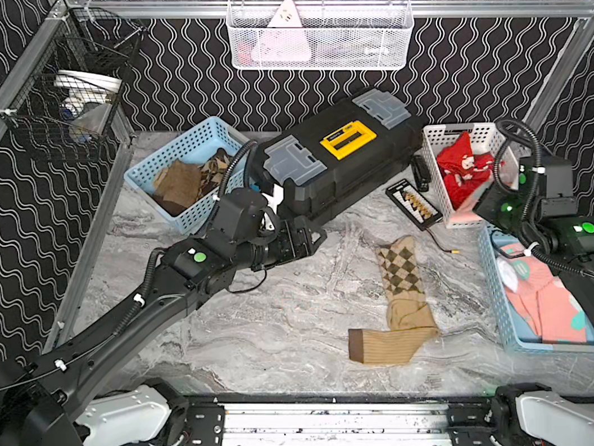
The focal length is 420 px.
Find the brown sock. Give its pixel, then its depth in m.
(176, 189), 0.999 m
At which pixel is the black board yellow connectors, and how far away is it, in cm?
(412, 202), 105.9 cm
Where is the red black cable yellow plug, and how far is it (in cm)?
(449, 251), 98.5 cm
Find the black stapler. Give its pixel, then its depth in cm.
(420, 171), 111.0 cm
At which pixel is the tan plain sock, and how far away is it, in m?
(412, 323), 0.876 m
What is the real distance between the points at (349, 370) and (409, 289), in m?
0.219
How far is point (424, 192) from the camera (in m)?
1.099
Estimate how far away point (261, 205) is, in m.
0.598
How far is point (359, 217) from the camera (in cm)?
105.4
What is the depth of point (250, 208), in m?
0.584
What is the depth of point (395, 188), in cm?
108.6
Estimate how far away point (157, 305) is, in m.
0.498
